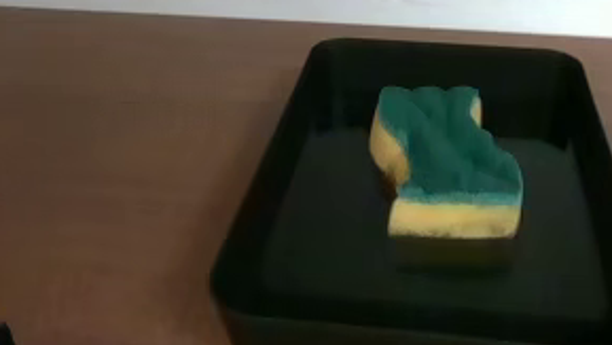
- Would you say point (384, 324) sits under 20 cm away from the camera? Return JSON.
- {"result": false}
- Would you say point (3, 28) sits under 160 cm away from the camera? Return JSON.
- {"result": true}
- Would you say point (350, 307) sits under 17 cm away from the camera? Return JSON.
- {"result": false}
- Would you say point (388, 153) sits under 76 cm away from the camera? Return JSON.
- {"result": true}
- Would you say point (151, 37) sits under 110 cm away from the camera? Return JSON.
- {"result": true}
- Would you say point (390, 22) sits under 100 cm away from the camera? Return JSON.
- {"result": true}
- Point (66, 263): more than 30 cm from the lens or not? Return JSON.
- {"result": true}
- how far point (390, 22) from point (388, 153)
I need it in centimeters. Return JSON.
- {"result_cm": 24.7}
